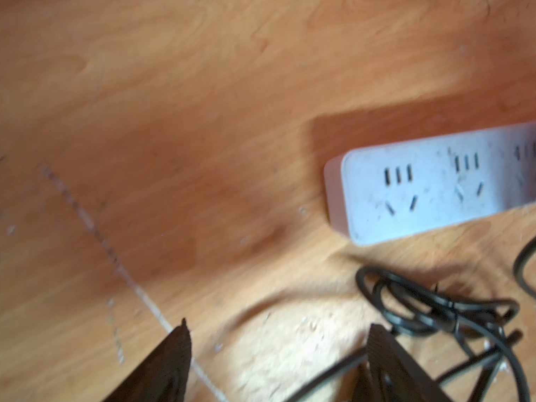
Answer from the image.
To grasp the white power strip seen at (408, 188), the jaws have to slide right.
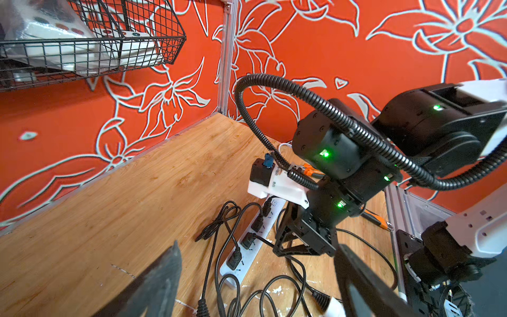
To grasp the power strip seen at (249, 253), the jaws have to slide left.
